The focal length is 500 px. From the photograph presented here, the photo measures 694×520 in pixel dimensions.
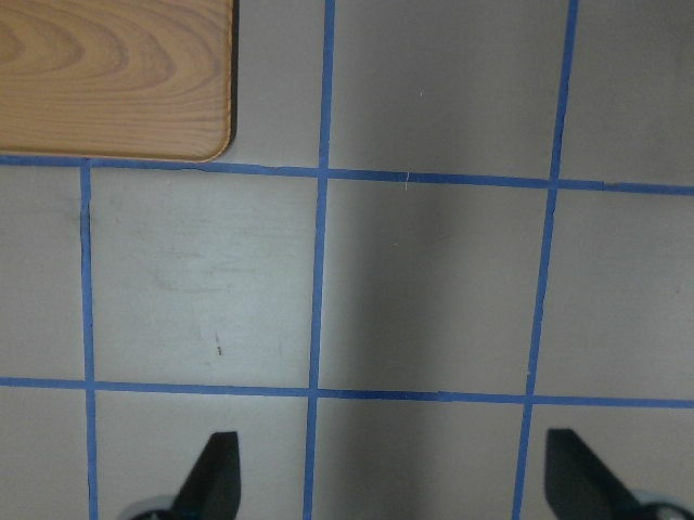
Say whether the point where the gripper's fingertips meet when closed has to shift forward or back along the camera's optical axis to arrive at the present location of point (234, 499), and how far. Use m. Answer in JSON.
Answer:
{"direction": "back", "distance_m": 0.019}

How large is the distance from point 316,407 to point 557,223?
32.8 cm

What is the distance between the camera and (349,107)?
507 millimetres

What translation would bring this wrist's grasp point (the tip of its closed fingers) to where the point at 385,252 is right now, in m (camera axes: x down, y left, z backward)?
(-0.065, -0.024, -0.370)

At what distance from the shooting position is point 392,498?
572 mm

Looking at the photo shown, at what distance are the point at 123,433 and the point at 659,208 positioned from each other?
2.066 ft

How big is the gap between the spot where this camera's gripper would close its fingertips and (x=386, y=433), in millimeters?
424

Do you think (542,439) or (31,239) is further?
(542,439)

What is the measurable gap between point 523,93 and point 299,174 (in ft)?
0.794

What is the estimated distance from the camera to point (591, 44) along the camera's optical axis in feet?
1.656

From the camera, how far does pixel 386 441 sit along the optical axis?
56.2 cm

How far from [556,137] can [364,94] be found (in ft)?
0.664

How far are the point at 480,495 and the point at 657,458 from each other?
208 mm

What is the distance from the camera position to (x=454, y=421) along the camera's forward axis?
1.839 feet

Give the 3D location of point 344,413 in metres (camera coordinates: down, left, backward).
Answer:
(0.171, 0.008, -0.555)

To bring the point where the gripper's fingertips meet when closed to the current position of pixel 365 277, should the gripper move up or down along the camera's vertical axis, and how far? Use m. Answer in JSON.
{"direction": "up", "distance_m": 0.038}

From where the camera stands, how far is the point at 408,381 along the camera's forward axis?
1.811ft

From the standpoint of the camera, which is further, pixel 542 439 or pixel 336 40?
pixel 542 439

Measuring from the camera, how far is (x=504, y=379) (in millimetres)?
555

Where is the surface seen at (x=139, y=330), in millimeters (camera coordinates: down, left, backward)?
(77, 227, -535)

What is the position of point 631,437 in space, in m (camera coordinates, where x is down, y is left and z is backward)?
(0.203, -0.319, -0.570)

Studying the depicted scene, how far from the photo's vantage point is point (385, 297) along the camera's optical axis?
537mm

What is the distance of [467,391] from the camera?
556 mm

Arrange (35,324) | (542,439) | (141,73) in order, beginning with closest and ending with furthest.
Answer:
(141,73) → (35,324) → (542,439)

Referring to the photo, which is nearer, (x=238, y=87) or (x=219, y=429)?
(x=238, y=87)

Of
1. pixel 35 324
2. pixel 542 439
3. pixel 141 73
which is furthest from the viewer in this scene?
pixel 542 439

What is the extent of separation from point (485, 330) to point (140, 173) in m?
0.398
